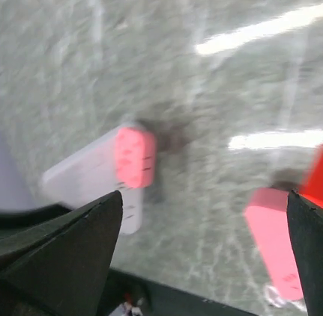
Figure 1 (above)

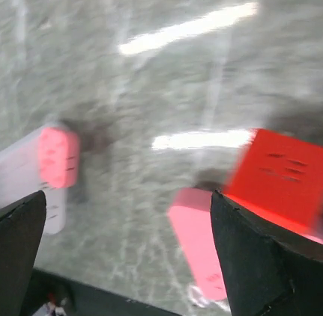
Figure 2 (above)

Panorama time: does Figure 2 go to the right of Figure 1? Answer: yes
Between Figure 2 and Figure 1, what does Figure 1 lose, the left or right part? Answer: right
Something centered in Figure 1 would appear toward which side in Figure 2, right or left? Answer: left
